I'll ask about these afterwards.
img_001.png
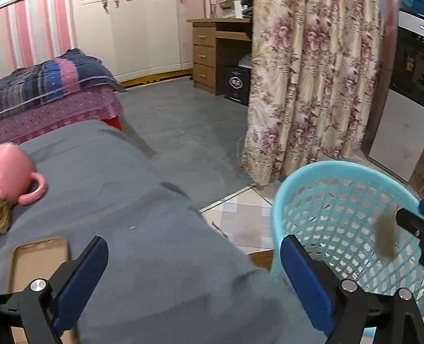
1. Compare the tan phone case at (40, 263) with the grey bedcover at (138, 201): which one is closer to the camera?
the tan phone case
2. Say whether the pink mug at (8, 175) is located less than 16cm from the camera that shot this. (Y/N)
N
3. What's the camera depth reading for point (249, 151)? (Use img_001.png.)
92.6cm
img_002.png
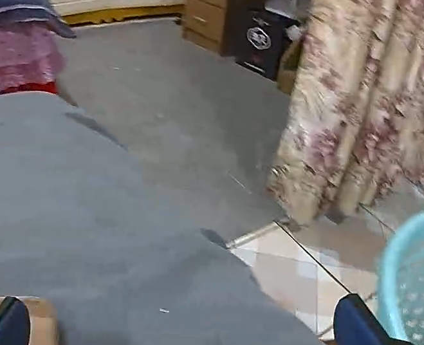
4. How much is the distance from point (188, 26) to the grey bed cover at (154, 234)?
220.2cm
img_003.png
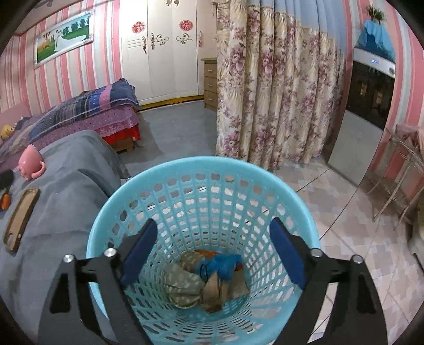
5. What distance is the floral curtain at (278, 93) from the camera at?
66.3cm
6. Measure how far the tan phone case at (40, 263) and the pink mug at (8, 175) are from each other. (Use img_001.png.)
13.5cm
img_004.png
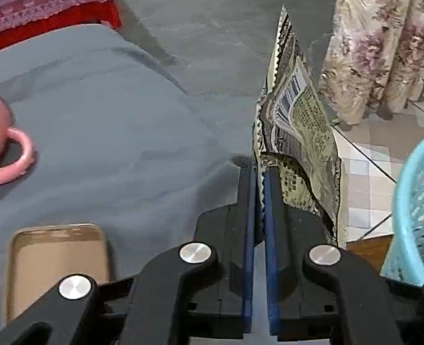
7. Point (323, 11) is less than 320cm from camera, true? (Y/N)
Y
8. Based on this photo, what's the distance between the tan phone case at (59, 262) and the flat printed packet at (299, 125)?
19.1cm
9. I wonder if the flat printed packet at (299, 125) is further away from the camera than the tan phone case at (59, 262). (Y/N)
N
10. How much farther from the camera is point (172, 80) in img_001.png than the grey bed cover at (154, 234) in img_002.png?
226.1cm
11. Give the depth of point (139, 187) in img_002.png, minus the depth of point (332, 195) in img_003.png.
-54.9cm
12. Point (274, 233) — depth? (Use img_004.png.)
9.4cm
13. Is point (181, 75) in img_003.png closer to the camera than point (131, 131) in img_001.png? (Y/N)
N
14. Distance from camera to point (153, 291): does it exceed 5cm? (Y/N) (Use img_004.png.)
Y
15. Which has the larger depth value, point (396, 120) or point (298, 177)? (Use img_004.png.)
point (396, 120)
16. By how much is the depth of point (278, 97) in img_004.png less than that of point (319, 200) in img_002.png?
82.8cm
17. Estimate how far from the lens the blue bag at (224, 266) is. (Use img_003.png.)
27.1cm
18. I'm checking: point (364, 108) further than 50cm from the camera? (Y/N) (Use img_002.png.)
Y
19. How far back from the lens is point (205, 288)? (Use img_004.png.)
8.0cm
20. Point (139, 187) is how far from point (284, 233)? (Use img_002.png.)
77.5cm
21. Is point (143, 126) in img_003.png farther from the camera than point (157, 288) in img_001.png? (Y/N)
Y
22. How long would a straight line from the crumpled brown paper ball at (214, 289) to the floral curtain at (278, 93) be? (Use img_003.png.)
79.0cm
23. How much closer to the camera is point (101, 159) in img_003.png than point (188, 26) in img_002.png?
193.5cm
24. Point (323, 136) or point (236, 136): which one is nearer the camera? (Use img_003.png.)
point (236, 136)
